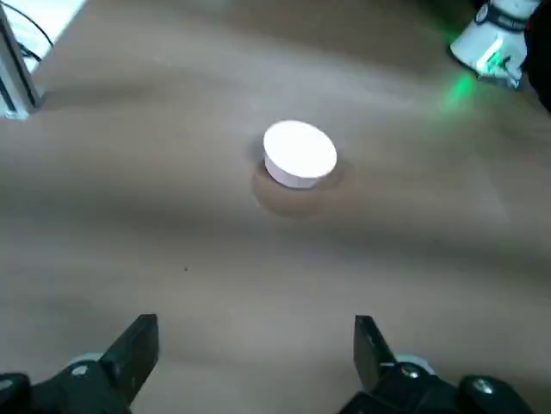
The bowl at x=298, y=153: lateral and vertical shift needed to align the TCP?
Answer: right 0.035 metres / up 0.093 metres
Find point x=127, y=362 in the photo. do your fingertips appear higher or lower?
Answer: higher
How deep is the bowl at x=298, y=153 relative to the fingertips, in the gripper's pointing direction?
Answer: 0.379 metres
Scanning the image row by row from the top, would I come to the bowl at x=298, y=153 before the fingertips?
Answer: yes
